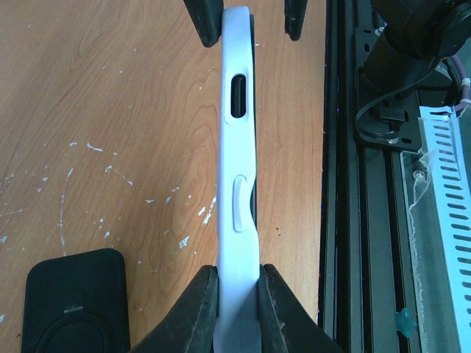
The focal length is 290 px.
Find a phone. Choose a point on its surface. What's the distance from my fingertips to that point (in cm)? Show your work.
Where the fingertips would meet: pixel (237, 282), depth ~ 9.5 cm
Phone: pixel (238, 272), depth ~ 8.1 cm
Forward = object depth - fingertip depth = 8.1 - 9.5 = -1.4 cm
Right of the fingertips ~ 0.0 cm
Down from the fingertips ~ -0.8 cm
Straight-line distance = sqrt(forward**2 + right**2 + down**2) = sqrt((-1.4)**2 + 0.0**2 + (-0.8)**2) = 1.6 cm
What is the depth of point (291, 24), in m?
0.109
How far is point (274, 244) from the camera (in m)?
0.268
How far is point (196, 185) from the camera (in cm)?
29.2
